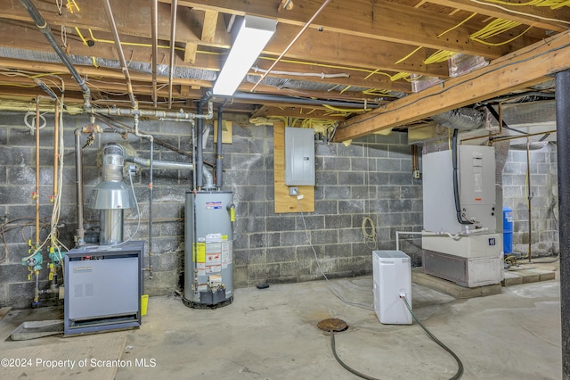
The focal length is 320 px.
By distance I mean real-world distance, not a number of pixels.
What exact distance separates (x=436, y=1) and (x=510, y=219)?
4.89m

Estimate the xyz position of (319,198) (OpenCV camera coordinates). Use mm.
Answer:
(474, 117, 4355)

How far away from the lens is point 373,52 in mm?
2418

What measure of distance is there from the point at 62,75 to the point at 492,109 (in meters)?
4.30

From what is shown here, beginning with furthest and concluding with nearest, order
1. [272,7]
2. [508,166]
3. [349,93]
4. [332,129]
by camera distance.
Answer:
[508,166]
[332,129]
[349,93]
[272,7]

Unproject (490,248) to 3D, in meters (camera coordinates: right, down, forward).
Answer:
(2.43, 0.69, 3.73)

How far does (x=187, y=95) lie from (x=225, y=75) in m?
0.92

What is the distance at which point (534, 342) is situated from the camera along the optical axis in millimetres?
2506

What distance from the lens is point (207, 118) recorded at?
3428 mm

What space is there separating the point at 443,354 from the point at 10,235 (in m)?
4.19

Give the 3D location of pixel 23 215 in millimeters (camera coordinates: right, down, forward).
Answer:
(-2734, 265, 3295)

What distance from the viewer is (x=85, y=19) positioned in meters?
1.75

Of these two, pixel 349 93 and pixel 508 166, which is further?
pixel 508 166

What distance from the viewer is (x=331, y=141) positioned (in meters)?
4.42

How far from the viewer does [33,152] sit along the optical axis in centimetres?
332

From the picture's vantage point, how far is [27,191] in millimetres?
3312

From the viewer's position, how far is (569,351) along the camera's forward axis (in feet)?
6.09

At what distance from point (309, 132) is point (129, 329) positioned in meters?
2.97

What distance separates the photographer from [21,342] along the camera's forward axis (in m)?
2.54

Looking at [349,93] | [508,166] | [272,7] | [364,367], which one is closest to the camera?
[272,7]

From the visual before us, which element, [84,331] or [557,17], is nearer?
[557,17]

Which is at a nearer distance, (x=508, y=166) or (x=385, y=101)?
(x=385, y=101)

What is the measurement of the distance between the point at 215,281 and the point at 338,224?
195 centimetres
